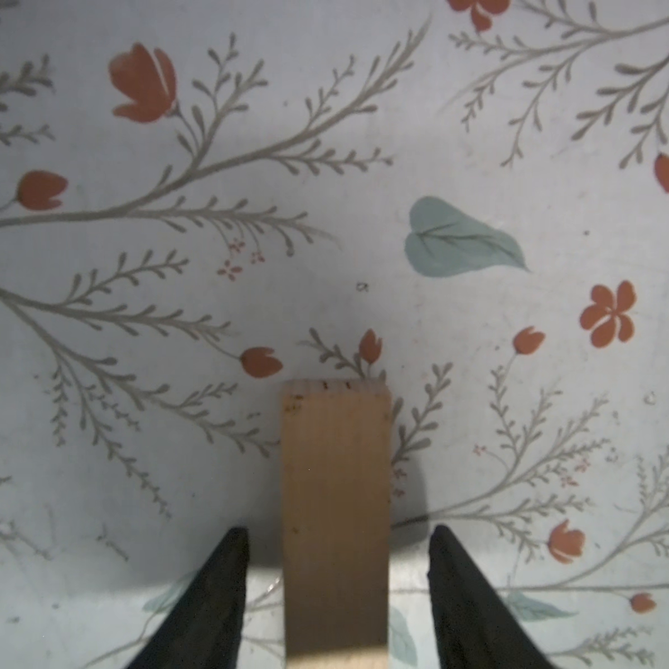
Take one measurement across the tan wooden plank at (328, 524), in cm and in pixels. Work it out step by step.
True size ≈ 2.3 cm
Edges: (282, 524), (389, 524)
Size in pixels = 389 − 282 = 107 px
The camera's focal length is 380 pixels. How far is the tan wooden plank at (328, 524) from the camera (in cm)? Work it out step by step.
Distance = focal length × true size / size in pixels = 380 × 2.3 / 107 = 8.2 cm
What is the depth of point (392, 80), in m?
0.088
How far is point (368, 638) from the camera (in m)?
0.085
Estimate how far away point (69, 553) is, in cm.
9.3
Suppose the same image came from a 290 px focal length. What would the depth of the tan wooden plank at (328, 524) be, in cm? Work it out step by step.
Distance = focal length × true size / size in pixels = 290 × 2.3 / 107 = 6.2 cm
